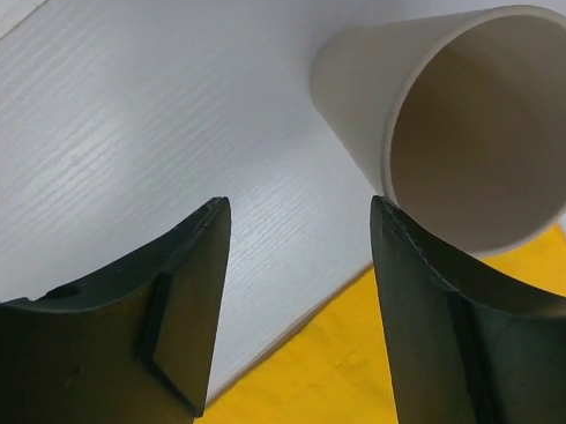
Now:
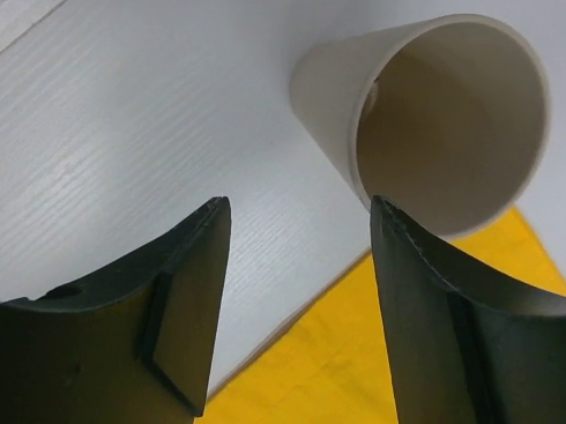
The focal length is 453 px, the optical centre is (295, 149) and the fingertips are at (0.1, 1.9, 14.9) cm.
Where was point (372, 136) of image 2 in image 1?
[403, 136]
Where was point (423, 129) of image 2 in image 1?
[457, 128]
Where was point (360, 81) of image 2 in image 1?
[398, 79]
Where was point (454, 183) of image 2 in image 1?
[493, 189]
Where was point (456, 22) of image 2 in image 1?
[510, 15]
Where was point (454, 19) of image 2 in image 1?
[507, 11]
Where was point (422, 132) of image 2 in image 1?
[456, 130]
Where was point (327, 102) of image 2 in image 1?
[353, 100]
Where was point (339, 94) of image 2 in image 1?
[368, 93]
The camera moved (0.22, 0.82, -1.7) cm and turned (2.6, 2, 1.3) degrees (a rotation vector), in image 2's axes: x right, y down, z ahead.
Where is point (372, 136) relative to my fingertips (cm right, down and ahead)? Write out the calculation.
Same point in image 1: (403, 136)
Lens distortion: too large to triangulate
Depth by eye ~ 28.0 cm
Right of the camera = (x - centre x) * depth / focal length = (372 - 295) * 28.0 / 453 = 4.8 cm
Down from the camera = (y - centre y) * depth / focal length = (136 - 149) * 28.0 / 453 = -0.8 cm
Offset = (right, down, depth) - fingertips = (4.8, -0.8, 28.0) - (0.1, 1.9, 14.9) = (4.7, -2.7, 13.1) cm
Between the fingers? no
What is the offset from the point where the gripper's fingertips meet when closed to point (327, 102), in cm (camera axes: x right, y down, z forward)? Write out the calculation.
Same point in image 1: (353, 100)
Lens distortion: small
Without the rotation = (353, 100) rotated by (-2.6, -2, -1.3) degrees = (336, 120)
Parallax in y = 120 - 102 = 18 px
Pixels from centre = 120 - 149 = -29 px
Depth = (focal length * move down - pixels from centre * move ahead) / parallax = (453 * 0.82 - (-29) * (-1.7)) / 18 = (371.46 - 49.3) / 18 = 322.16 / 18 = 17.9 cm
Right of the camera = (x - centre x) * depth / focal length = (327 - 295) * 17.9 / 453 = 1.3 cm
Down from the camera = (y - centre y) * depth / focal length = (102 - 149) * 17.9 / 453 = -1.9 cm
Offset = (right, down, depth) - fingertips = (1.3, -1.9, 17.9) - (0.1, 1.9, 14.9) = (1.2, -3.8, 3.0) cm
Between the fingers? no
